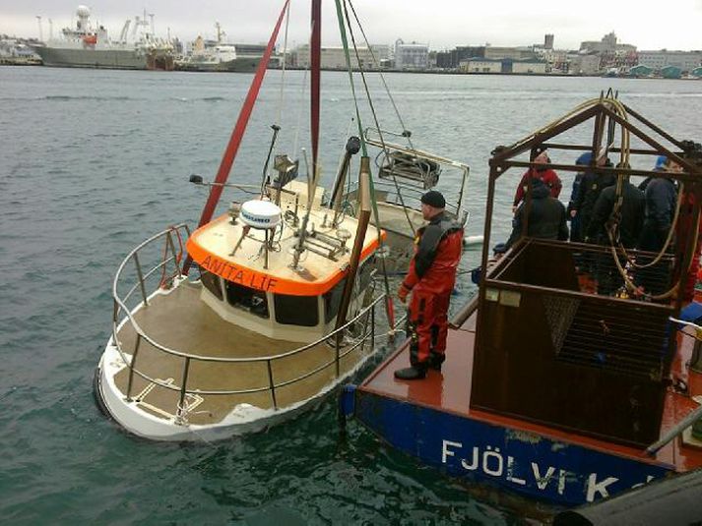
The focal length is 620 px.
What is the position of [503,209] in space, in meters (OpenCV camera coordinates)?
(6.06, -2.11, 24.73)

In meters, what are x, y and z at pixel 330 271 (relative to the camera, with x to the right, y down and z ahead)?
(-0.30, 0.13, 9.08)

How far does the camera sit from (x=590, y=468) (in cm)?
616

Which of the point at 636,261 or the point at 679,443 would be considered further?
the point at 636,261

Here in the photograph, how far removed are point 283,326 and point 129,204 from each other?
56.0ft

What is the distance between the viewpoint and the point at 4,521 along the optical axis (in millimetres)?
7375

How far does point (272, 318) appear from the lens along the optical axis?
932cm

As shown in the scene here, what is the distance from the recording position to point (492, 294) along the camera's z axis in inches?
252

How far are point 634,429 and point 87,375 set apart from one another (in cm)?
870

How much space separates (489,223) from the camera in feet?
20.8

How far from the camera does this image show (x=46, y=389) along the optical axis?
10.2 m

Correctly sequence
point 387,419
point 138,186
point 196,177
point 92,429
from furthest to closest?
point 138,186
point 196,177
point 92,429
point 387,419

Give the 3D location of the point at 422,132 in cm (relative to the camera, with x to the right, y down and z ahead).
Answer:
(578, -1053, 5006)

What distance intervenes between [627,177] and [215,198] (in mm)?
6835

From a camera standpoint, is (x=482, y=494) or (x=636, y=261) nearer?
(x=482, y=494)

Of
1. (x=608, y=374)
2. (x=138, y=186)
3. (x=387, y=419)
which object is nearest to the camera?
(x=608, y=374)

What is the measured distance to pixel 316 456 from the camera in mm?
8328

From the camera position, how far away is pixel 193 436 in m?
7.86

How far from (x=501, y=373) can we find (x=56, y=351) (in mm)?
8737

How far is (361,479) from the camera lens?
7902 millimetres

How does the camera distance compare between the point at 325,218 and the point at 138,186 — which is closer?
the point at 325,218

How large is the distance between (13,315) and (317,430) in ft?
26.7

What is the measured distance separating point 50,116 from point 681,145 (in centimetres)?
5167
